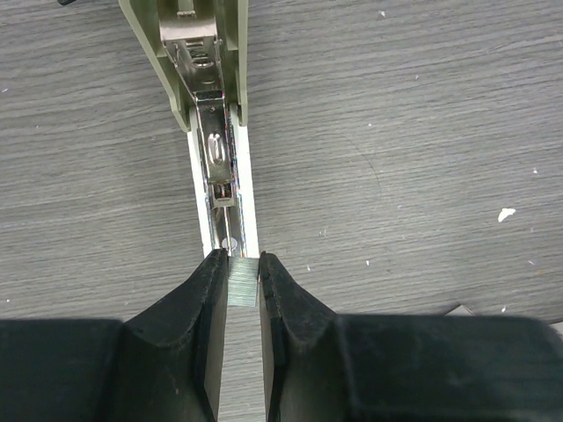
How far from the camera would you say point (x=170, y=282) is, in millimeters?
213 millimeters
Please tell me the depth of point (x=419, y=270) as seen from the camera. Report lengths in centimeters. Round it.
23 centimeters
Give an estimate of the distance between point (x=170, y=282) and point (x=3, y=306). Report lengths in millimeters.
98 millimeters
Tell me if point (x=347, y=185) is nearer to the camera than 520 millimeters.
yes
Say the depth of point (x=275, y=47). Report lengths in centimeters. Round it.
19 centimeters
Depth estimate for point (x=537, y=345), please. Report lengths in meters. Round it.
0.03 meters
